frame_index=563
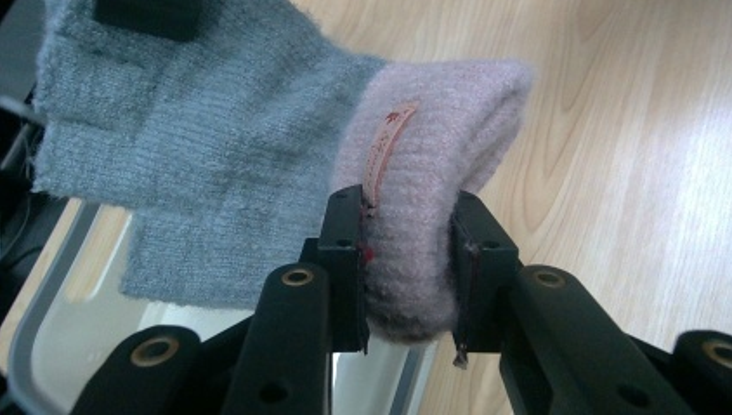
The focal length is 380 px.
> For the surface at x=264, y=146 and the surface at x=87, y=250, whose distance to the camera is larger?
The surface at x=87, y=250.
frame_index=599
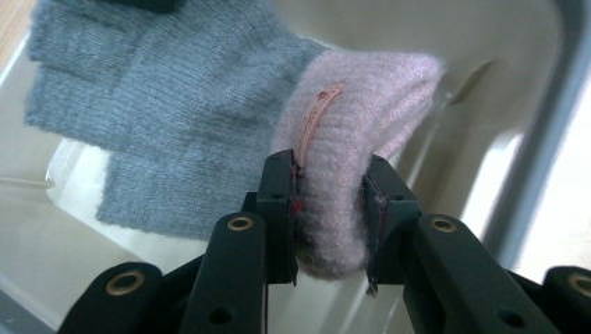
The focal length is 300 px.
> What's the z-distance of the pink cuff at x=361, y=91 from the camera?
10 cm.
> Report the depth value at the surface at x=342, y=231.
8 cm.
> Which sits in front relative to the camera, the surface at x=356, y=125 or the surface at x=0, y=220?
The surface at x=356, y=125.
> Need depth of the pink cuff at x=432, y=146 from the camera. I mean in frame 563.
10 cm.
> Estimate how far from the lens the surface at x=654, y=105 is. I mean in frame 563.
24 cm.
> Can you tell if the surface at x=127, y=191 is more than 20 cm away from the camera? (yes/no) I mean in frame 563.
No.
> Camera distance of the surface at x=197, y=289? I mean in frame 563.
11 cm.
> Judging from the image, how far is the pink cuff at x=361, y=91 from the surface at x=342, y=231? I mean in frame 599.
4 cm.
